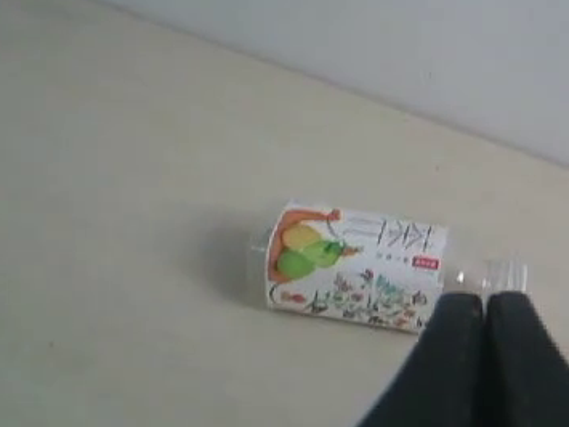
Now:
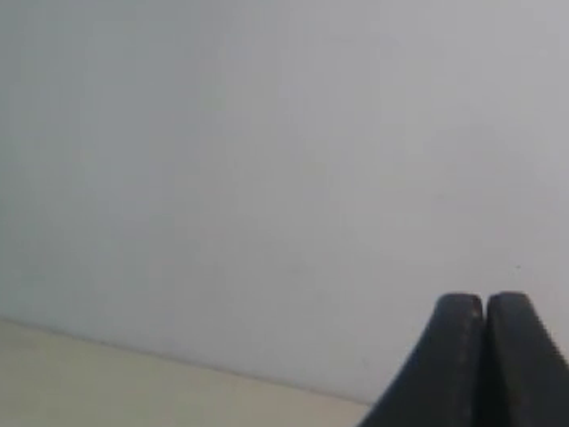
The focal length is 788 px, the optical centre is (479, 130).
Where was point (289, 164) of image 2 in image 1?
out of view
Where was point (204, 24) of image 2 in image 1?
out of view
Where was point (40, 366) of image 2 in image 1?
[103, 50]
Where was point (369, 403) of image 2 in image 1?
[434, 122]
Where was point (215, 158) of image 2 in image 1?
out of view
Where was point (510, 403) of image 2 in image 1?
on the gripper
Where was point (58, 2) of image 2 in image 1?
out of view
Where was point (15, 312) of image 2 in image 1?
out of view
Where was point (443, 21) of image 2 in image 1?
out of view
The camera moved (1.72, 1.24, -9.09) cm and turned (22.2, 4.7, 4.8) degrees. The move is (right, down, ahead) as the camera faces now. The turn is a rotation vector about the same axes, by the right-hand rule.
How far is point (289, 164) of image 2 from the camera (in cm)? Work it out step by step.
In image 1: out of view, so can't triangulate
Depth by eye ≈ 77.8 cm
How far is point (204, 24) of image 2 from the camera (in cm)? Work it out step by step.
In image 1: out of view, so can't triangulate
Depth by eye ≈ 78.3 cm
